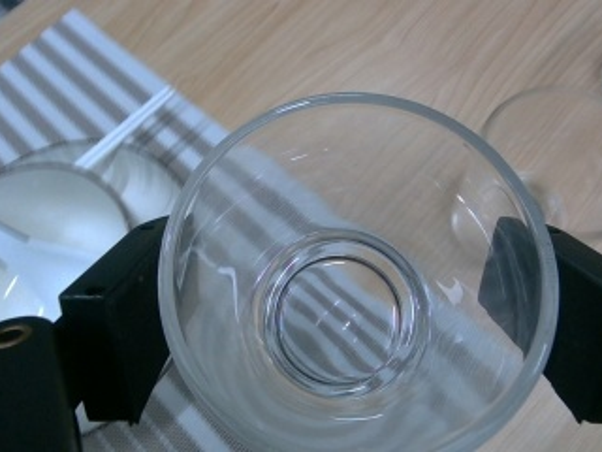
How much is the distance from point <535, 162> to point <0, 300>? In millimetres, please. approximately 339 mm
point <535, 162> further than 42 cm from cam no
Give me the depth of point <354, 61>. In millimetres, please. approximately 303 mm
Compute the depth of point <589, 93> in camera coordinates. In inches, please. approximately 11 in
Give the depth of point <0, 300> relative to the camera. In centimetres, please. approximately 24 cm
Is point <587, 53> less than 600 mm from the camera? yes
